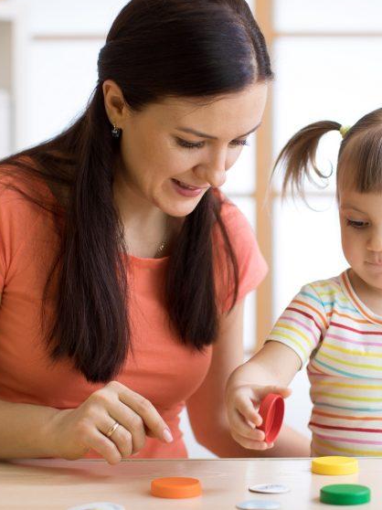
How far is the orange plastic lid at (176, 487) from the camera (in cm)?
101.0
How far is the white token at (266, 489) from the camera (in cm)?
103.0
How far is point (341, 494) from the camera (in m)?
0.983
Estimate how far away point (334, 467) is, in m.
1.104
